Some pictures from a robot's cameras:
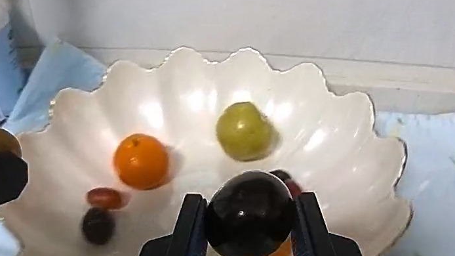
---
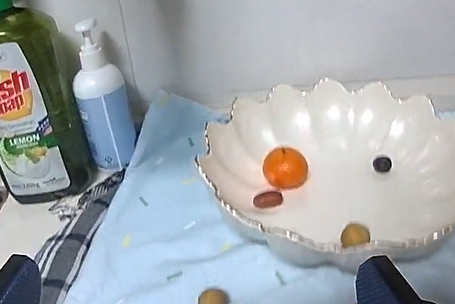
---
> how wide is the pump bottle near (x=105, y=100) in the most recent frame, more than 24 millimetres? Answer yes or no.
Yes
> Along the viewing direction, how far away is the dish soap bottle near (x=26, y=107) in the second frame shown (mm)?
~394 millimetres
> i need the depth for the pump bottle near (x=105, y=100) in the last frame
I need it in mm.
~435 millimetres
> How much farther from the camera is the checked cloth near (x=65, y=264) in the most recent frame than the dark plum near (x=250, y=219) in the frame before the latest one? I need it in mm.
248 millimetres
